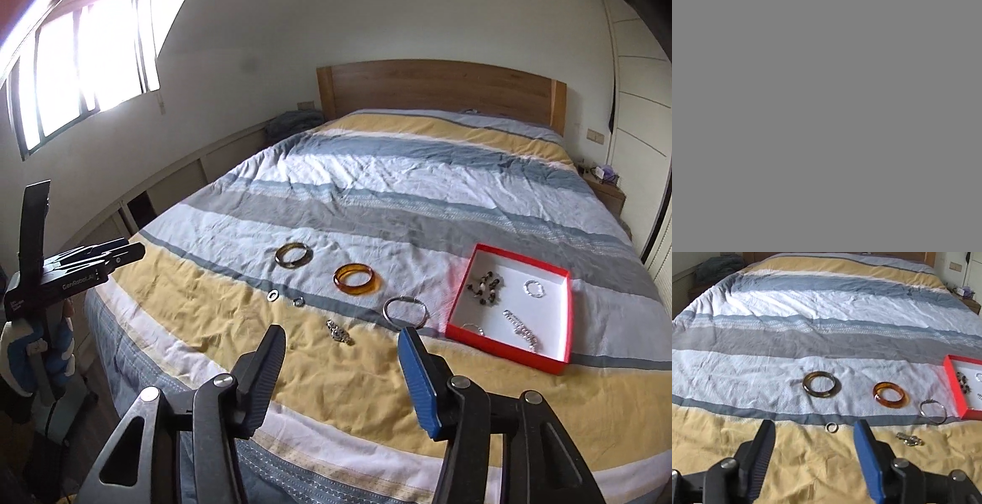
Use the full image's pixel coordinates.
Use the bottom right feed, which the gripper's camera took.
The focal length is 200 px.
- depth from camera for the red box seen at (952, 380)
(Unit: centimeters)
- 46.4 centimeters, roughly.
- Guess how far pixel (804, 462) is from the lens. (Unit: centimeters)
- Somewhere near 31.2 centimeters.
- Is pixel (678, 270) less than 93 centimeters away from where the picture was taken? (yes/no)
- No
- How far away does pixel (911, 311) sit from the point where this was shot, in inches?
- That's 33.3 inches.
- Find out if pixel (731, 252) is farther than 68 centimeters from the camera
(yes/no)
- Yes
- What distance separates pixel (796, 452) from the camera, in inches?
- Estimated at 12.7 inches.
